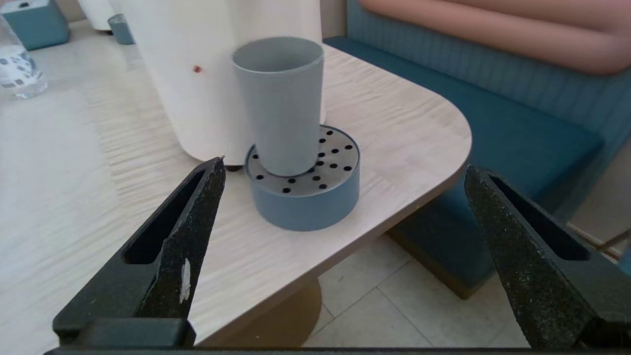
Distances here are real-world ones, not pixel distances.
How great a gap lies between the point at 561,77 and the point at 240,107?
3.115 feet

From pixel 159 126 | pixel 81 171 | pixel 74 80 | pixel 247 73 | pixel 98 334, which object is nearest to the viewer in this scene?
pixel 98 334

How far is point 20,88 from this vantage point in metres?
0.594

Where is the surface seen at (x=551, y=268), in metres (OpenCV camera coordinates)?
(0.059, 0.022, 0.079)

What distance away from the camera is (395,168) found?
390mm

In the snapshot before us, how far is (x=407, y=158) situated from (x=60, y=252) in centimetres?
39.5

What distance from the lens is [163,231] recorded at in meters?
0.094

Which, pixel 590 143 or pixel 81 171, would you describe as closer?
pixel 81 171

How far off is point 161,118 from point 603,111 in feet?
3.465

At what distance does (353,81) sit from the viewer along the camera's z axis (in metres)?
0.559

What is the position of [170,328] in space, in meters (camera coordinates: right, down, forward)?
(-0.029, 0.029, 0.064)

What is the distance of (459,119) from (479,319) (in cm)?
74.0

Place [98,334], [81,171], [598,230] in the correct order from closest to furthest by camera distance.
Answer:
[98,334] → [81,171] → [598,230]

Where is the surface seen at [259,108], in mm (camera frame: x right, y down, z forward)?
(-45, -60, 266)

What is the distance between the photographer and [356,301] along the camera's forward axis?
1.011m

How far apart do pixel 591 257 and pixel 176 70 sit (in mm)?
339

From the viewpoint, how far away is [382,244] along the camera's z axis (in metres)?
1.154

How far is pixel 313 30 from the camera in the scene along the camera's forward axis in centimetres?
35.4

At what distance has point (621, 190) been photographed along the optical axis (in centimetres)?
94.5

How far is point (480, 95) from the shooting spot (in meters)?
1.033

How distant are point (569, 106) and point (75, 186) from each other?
1140mm

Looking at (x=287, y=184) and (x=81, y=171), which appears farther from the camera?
(x=81, y=171)

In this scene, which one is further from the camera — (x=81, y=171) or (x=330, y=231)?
(x=81, y=171)
